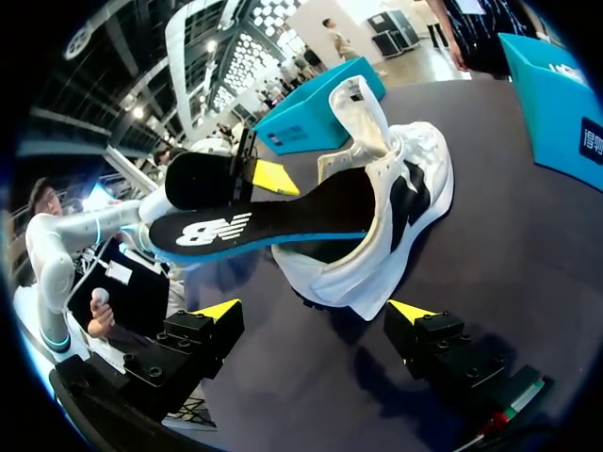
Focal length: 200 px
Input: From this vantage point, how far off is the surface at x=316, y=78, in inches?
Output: The camera is 22.8 in from the surface at x=316, y=78.
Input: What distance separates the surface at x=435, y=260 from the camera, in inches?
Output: The depth is 7.2 in.
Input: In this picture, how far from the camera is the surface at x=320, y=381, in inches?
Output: 7.2 in.
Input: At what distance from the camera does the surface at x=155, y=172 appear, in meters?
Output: Roughly 4.598 m from the viewpoint.
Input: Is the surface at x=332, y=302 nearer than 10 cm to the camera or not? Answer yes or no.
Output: No.
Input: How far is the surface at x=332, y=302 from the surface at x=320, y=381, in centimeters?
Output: Just about 11.4 cm.
